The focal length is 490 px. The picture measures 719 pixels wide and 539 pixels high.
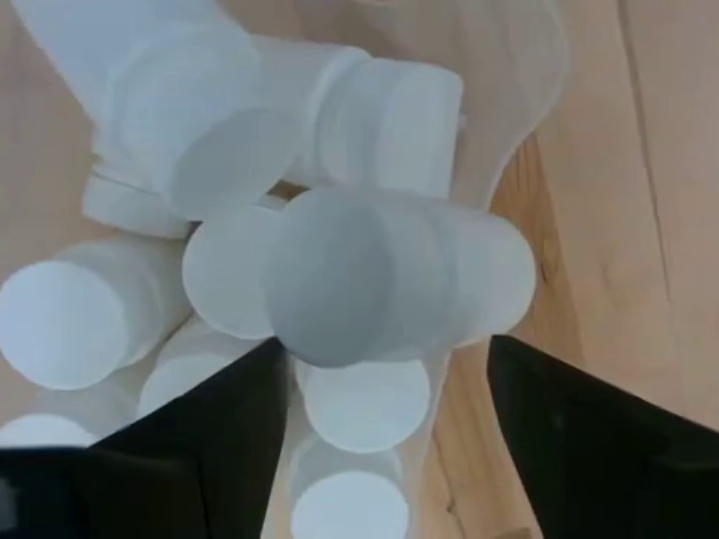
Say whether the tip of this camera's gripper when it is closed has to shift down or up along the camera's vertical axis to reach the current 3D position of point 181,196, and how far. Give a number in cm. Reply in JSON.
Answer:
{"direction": "up", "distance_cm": 3.6}

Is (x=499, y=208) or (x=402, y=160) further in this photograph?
(x=499, y=208)

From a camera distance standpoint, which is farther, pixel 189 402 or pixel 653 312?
pixel 653 312

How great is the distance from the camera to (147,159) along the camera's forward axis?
0.100 m

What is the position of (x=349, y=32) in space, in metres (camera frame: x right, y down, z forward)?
(-0.004, -0.092, 0.188)

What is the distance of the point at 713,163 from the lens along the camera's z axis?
0.694ft

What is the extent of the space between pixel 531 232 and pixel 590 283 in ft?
0.122

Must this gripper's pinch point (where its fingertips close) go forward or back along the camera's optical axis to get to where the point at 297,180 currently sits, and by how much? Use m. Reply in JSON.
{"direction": "forward", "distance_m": 0.021}

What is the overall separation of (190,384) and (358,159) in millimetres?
75

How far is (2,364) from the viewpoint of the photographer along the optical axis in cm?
19.9

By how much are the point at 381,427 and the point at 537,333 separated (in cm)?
10.9

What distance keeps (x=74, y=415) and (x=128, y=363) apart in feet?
0.068

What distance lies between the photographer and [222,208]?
0.117m

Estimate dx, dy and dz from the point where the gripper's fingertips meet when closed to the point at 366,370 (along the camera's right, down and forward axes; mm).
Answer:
(-6, 8, 26)

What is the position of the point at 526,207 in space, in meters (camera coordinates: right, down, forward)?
(0.071, -0.026, 0.207)

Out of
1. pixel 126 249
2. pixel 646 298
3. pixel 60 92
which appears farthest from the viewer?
pixel 646 298

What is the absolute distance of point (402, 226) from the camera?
89 mm

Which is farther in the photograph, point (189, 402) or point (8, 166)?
point (8, 166)

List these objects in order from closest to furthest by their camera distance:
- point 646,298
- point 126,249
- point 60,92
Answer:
point 126,249
point 60,92
point 646,298

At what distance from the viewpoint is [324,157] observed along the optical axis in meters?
0.126

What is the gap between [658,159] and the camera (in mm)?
209

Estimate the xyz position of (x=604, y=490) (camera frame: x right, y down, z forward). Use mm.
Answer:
(34, 30, 66)

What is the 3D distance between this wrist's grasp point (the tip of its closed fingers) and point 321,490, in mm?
57

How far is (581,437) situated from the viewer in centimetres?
7.1

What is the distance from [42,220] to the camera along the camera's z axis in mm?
190

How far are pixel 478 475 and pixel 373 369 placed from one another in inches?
5.01
